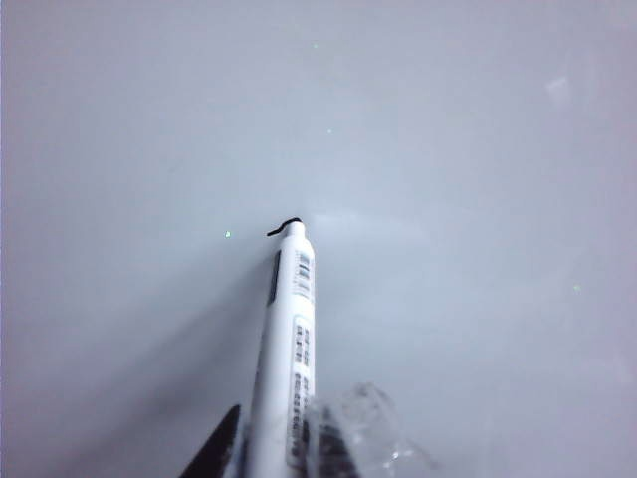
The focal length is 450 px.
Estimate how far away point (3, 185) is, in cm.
21.8
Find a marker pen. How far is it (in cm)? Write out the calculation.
Pixel: (284, 383)
Edge pixels: (261, 346), (313, 352)
Apparent span = √((313 − 261)² + (352 − 346)²) = 52 px
Real span ≈ 1.3 cm
Depth = focal length × real span ÷ apparent span = 450 × 1.3 ÷ 52 = 11.2 cm
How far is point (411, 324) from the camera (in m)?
0.18
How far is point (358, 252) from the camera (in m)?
0.18
